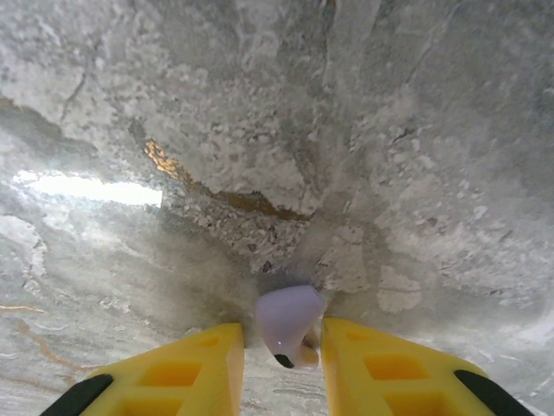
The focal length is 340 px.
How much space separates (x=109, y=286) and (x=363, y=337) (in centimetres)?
6.3

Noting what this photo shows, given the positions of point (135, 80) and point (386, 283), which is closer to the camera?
point (135, 80)

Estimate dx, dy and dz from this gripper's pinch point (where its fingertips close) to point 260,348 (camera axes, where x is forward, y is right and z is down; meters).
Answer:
(0.004, -0.006, 0.005)

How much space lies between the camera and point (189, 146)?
65mm

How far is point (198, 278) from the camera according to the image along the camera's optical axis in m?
0.083

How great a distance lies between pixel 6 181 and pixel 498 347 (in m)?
0.132

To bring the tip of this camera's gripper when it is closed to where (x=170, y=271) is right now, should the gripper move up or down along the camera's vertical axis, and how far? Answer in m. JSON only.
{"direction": "up", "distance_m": 0.020}

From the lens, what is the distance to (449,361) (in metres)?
0.066

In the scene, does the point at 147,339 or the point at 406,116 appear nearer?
the point at 406,116

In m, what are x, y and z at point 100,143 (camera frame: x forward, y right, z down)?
(0.064, -0.034, -0.012)

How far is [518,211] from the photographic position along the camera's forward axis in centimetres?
7.4

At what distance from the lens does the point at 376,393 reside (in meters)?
0.057

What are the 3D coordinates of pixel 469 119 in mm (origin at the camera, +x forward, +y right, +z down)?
(63, 36, -17)

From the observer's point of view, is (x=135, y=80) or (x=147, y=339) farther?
(x=147, y=339)

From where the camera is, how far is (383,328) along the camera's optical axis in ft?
0.306

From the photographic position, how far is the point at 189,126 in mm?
63

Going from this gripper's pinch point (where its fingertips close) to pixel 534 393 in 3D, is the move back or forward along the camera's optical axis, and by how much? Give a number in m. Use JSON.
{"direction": "forward", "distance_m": 0.018}

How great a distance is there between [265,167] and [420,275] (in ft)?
0.156

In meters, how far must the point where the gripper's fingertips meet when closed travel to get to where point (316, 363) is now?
0.013

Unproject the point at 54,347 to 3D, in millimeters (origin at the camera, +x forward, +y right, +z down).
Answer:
(95, -64, 39)

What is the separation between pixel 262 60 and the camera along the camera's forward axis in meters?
0.057

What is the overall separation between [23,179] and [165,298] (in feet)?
0.135

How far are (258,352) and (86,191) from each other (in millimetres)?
63

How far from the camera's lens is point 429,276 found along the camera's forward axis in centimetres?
8.4

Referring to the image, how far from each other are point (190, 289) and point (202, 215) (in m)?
0.023
